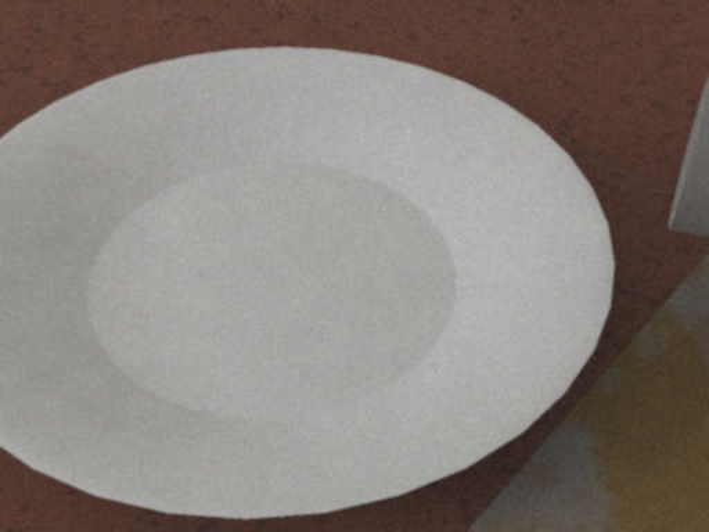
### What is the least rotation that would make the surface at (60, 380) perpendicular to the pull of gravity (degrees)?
approx. 28 degrees

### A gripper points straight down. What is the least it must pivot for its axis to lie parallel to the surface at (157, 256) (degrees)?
approx. 90 degrees

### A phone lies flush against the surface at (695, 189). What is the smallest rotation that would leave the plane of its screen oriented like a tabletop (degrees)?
approx. 81 degrees

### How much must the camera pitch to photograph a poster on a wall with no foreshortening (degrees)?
approx. 43 degrees

